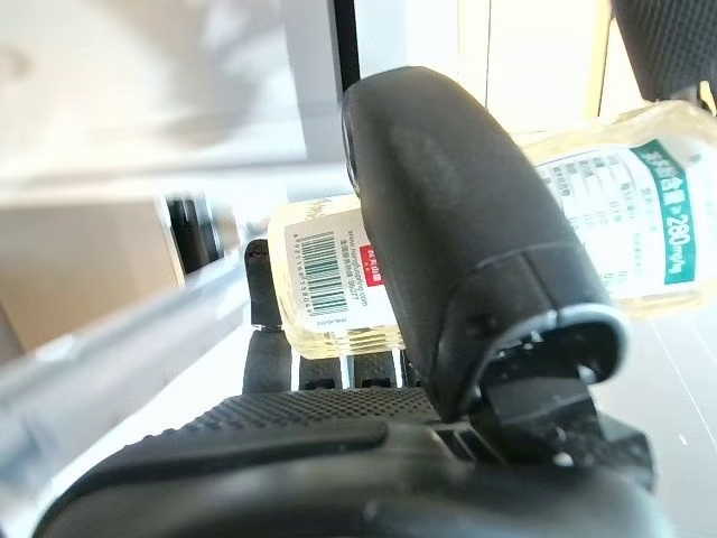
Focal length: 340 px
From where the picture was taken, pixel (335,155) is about 32.6 cm away.
